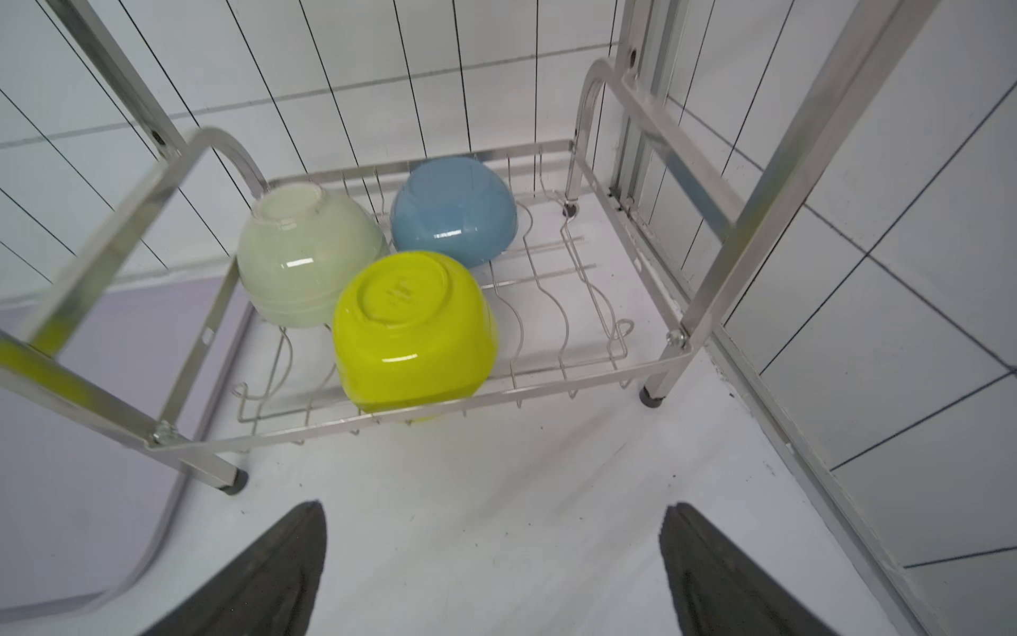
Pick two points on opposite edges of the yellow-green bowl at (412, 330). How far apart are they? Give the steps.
Actual size ≈ 8.7 cm
Edge pixels: (402, 252), (426, 404)
Size in pixels = √((426 − 402)² + (404 − 252)²) = 154 px
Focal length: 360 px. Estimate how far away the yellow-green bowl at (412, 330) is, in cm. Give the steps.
Distance = focal length × actual size ÷ size in pixels = 360 × 8.7 ÷ 154 = 20.3 cm
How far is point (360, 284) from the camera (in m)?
0.210
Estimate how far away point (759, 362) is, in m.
0.290
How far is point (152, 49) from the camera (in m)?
0.299
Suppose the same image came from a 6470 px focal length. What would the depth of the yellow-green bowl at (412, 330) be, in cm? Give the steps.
Distance = focal length × actual size ÷ size in pixels = 6470 × 8.7 ÷ 154 = 365.5 cm
